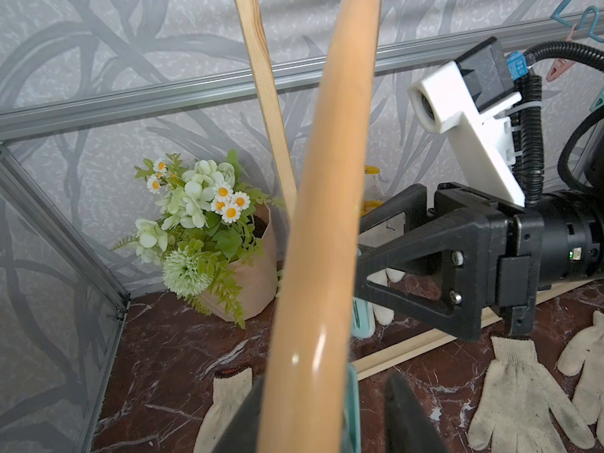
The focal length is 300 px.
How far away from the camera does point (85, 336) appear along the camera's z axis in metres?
0.65

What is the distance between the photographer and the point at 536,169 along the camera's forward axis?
0.15 meters

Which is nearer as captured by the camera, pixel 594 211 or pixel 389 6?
pixel 594 211

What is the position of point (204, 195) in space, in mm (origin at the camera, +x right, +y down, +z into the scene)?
(-125, -38, 410)

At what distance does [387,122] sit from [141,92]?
43.0cm

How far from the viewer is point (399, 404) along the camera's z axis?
7.7 centimetres

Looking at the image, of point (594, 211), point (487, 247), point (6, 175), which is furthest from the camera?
point (6, 175)

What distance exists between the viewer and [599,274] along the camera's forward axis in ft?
0.57

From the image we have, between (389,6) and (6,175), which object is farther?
(6,175)

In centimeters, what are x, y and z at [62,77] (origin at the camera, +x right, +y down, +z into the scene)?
(-34.5, -20.3, 47.1)

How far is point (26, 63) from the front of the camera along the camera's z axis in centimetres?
45.3

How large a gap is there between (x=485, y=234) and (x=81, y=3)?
546mm

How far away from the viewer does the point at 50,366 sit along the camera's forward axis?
565 mm

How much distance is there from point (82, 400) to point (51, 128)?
457 mm

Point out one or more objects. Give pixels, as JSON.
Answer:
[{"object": "orange hanger", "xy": [319, 228]}]

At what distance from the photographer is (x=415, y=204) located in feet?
0.72

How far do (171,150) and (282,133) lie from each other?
41.4 cm

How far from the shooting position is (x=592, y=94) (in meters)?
0.62
